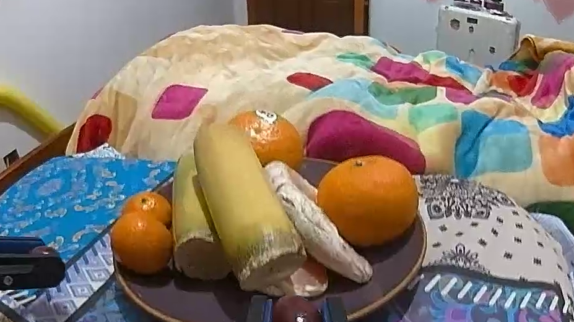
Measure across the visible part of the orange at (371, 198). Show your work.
Physical span ≈ 5.7 cm
Edges: (344, 161), (399, 236)
Span in the image = √((399 − 344)² + (236 − 161)²) = 93 px
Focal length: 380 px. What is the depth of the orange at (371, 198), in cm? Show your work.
Distance = focal length × physical span / span in the image = 380 × 5.7 / 93 = 23.3 cm
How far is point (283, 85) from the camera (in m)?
0.60
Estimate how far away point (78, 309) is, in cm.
20.2
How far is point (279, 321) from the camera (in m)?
0.12
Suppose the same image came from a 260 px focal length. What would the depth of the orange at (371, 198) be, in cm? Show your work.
Distance = focal length × physical span / span in the image = 260 × 5.7 / 93 = 15.9 cm
